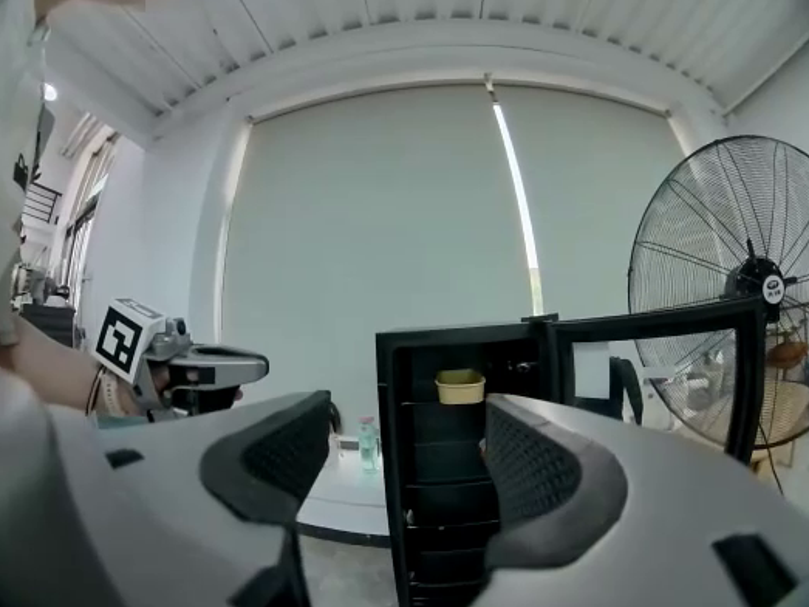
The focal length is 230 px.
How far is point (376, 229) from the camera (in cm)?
117.2
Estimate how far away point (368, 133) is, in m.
1.261
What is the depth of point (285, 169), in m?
1.286
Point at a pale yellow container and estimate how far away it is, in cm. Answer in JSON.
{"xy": [460, 387], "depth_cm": 49.6}
